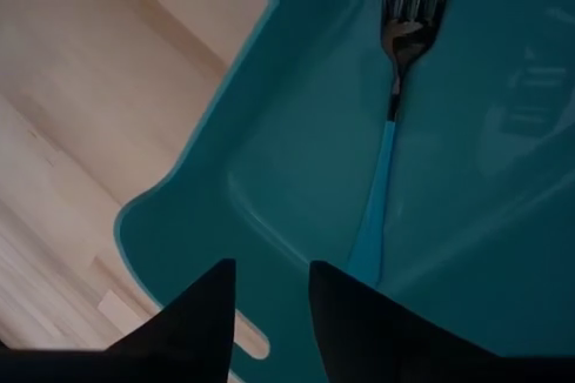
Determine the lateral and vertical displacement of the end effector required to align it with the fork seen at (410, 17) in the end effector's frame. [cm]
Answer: right by 5.5 cm; up by 7.8 cm
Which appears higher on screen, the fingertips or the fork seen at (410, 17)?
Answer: the fork seen at (410, 17)
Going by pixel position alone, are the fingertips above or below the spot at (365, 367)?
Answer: above
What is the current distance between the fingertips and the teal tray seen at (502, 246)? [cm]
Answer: approximately 12.0 cm
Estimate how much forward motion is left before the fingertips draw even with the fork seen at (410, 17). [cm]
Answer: approximately 7.1 cm
